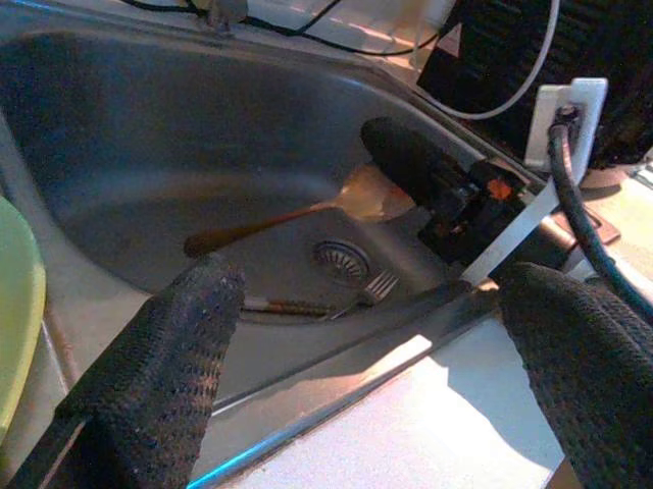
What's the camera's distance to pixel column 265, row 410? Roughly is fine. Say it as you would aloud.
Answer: sixteen centimetres
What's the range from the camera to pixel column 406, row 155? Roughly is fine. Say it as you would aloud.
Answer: twenty-six centimetres
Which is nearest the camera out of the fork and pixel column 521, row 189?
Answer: pixel column 521, row 189
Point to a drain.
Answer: column 342, row 260
